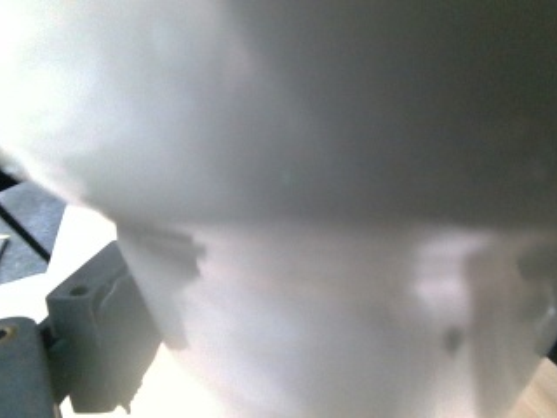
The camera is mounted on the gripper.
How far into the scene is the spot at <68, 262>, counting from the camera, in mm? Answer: 248 mm.
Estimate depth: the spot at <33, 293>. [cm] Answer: Roughly 26.4 cm.
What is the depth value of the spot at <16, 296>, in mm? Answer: About 264 mm.
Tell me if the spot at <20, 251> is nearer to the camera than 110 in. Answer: yes
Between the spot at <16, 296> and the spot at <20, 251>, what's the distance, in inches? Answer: Looks like 51.9 in.
